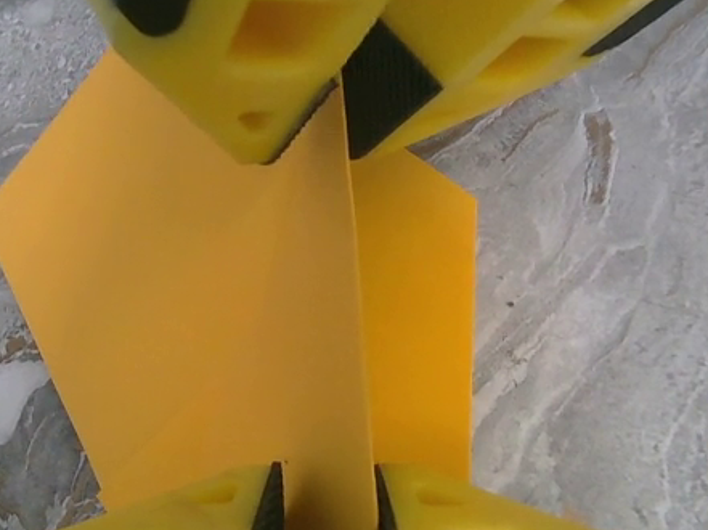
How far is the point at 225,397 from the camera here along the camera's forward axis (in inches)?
4.97

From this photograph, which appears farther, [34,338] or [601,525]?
[34,338]

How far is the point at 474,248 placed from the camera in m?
0.141

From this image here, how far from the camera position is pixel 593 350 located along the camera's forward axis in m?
0.128

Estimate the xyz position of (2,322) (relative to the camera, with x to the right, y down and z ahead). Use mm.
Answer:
(-90, 15, 155)

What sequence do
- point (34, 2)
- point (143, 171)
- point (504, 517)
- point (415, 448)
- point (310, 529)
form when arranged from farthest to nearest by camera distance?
point (34, 2) > point (143, 171) > point (415, 448) > point (310, 529) > point (504, 517)

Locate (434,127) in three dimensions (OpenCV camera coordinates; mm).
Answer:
(12, -20, 93)

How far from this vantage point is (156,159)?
14.4 centimetres

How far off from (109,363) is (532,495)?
94 mm

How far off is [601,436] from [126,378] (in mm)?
100

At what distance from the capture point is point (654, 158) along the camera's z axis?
5.58 inches

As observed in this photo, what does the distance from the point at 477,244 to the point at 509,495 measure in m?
0.052

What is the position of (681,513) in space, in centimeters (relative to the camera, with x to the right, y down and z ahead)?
(5.8, 4.4, 11.4)

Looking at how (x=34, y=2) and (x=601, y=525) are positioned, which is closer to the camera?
(x=601, y=525)

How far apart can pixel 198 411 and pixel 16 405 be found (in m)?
0.051

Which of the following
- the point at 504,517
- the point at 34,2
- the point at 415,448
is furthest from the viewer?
the point at 34,2

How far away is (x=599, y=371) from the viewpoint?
126mm

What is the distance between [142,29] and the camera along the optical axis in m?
0.049

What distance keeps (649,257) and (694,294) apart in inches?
0.43

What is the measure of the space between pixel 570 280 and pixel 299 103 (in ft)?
0.280

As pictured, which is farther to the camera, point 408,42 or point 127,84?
point 127,84

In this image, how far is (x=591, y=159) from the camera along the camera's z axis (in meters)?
0.144

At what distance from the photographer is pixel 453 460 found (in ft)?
0.406
